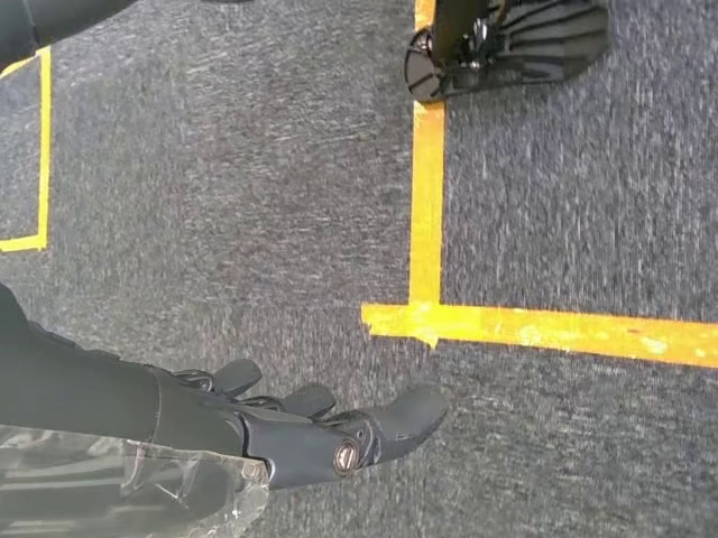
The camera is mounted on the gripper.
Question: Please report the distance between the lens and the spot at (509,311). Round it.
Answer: approx. 22 centimetres

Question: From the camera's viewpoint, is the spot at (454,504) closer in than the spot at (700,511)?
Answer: no

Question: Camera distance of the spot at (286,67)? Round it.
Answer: approx. 27 centimetres

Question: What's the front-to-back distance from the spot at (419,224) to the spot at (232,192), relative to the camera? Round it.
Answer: approx. 6 centimetres

